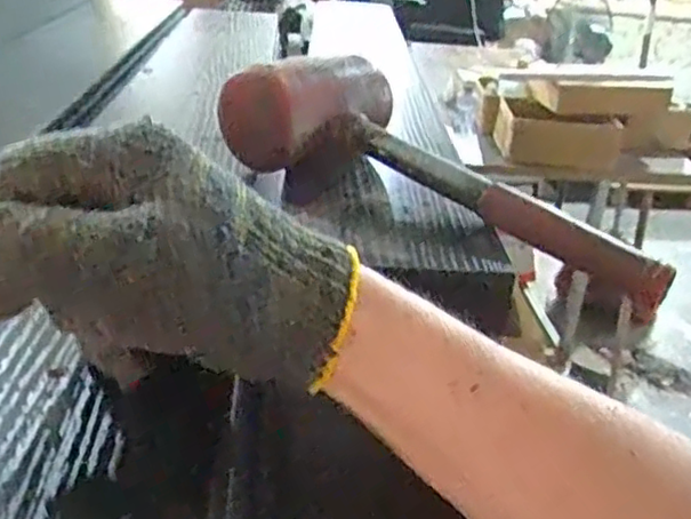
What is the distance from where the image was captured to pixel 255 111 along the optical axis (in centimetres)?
45.2

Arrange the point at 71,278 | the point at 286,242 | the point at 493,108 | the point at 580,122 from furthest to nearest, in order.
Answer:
1. the point at 580,122
2. the point at 493,108
3. the point at 286,242
4. the point at 71,278

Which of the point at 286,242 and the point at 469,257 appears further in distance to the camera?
the point at 469,257

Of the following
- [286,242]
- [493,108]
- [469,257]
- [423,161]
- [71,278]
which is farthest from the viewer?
[493,108]

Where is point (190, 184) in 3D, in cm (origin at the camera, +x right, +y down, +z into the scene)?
(-4.9, -2.3, 23.8)

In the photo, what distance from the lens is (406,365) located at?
260 millimetres

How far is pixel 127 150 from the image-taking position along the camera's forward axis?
9.65 inches

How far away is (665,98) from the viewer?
2661mm

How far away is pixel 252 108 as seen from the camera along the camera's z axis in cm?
45.2

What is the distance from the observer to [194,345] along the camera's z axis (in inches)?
9.46

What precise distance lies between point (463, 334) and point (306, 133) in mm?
218

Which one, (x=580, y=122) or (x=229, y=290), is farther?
(x=580, y=122)

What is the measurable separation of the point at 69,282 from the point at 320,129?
251 millimetres

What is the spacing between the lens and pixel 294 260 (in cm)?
24.9

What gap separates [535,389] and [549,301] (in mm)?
2687

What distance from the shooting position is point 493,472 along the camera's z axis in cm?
25.9

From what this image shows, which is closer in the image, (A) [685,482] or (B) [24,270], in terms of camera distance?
(B) [24,270]

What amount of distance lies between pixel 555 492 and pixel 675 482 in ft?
0.14

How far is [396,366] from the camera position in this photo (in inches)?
10.27

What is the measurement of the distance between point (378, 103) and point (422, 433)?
280mm

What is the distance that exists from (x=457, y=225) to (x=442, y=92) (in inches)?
101.21

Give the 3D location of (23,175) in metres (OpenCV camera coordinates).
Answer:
(-0.102, -0.027, 0.244)

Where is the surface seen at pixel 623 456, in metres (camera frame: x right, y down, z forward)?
(0.098, 0.069, 0.260)
